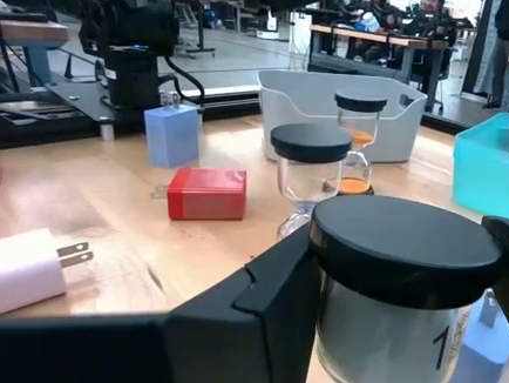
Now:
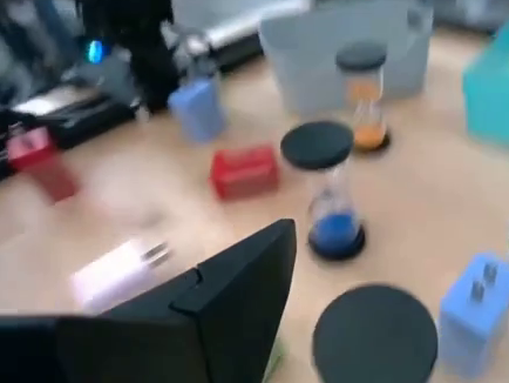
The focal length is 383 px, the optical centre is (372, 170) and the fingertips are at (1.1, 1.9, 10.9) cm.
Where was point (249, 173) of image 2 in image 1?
[215, 190]
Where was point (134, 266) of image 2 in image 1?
[38, 260]
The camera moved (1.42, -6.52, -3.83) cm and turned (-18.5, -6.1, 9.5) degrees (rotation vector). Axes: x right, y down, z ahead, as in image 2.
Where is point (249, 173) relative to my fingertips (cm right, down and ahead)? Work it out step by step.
Match in image 1: (215, 190)
Lens distortion: small
With the camera's turn undone = (215, 190) rotated by (18.5, 6.1, -9.5) degrees = (253, 88)
Parallax in y = 88 − 173 = -85 px
Pixels from centre = 88 − 170 = -82 px
Depth = (focal length × move down − pixels from centre × move ahead) / parallax = (383 × (-6.52) − (-82) × (-3.83)) / (-85) = (-2497.16 − 314.06) / (-85) = -2811.22 / (-85) = 33.1 cm
Right of the camera = (x − centre x) × depth / focal length = (249 − 372) × 33.1 / 383 = -10.6 cm
Down from the camera = (y − centre y) × depth / focal length = (173 − 170) × 33.1 / 383 = 0.3 cm
Offset = (right, down, depth) − fingertips = (-10.6, 0.3, 33.1) − (1.1, 1.9, 10.9) = (-11.7, -1.6, 22.2) cm
If I closed now, would that point be between the fingertips? no
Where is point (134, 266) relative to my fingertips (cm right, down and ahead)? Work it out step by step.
Match in image 1: (38, 260)
Lens distortion: small
With the camera's turn undone = (38, 260) rotated by (18.5, 6.1, -9.5) degrees = (122, 177)
Parallax in y = 177 − 266 = -89 px
Pixels from centre = 177 − 170 = 7 px
Depth = (focal length × move down − pixels from centre × move ahead) / parallax = (383 × (-6.52) − 7 × (-3.83)) / (-89) = (-2497.16 − (-26.81)) / (-89) = -2470.35 / (-89) = 27.8 cm
Right of the camera ≈ -17.5 cm
Down from the camera ≈ 7.0 cm
Offset = (right, down, depth) − fingertips = (-17.5, 7.0, 27.8) − (1.1, 1.9, 10.9) = (-18.6, 5.1, 16.9) cm
If I closed now, would that point be between the fingertips? no
